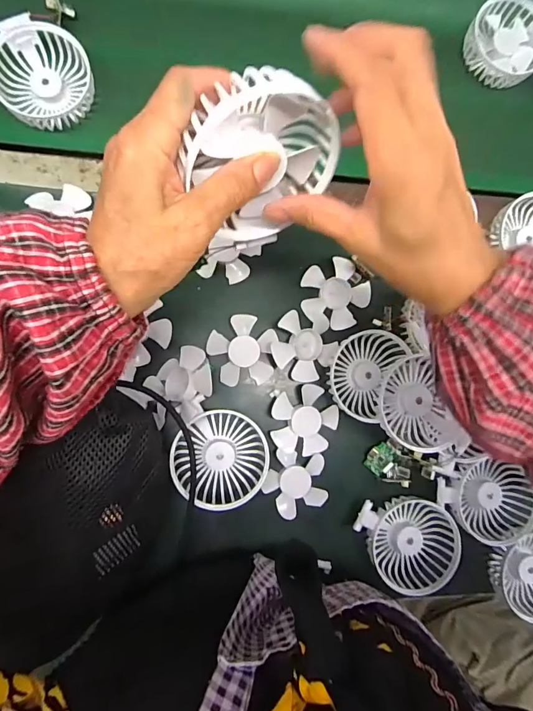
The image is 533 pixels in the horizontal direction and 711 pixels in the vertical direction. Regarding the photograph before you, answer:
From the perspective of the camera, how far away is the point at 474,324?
0.21 meters

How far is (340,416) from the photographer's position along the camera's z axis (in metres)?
0.42

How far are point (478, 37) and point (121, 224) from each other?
48.0 cm

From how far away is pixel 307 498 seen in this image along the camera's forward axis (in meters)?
0.41

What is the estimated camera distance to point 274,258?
417mm

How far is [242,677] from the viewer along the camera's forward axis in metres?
0.23

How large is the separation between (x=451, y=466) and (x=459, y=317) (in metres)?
0.24

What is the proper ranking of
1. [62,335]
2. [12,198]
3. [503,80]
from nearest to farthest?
[62,335] → [12,198] → [503,80]

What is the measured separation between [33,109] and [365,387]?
0.42 metres

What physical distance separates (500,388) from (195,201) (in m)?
0.18

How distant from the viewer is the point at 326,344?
0.42m

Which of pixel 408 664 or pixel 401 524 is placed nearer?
pixel 408 664

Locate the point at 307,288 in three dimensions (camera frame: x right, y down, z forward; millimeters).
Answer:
(42, -69, 420)

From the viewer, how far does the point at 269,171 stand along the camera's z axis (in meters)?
0.22

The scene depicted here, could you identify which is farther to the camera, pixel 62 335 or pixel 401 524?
pixel 401 524

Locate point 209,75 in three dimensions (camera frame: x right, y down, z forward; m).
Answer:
(-0.028, -0.137, 0.198)

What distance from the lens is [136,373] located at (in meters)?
0.39

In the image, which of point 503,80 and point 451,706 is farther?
point 503,80

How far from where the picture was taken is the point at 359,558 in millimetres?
404

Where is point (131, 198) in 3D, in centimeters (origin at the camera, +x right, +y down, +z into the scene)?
(-6.2, -7.2, 18.6)

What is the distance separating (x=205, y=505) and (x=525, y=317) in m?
0.30

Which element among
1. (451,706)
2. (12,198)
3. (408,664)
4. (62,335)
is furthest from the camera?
(12,198)

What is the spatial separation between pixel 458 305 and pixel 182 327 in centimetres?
26.7
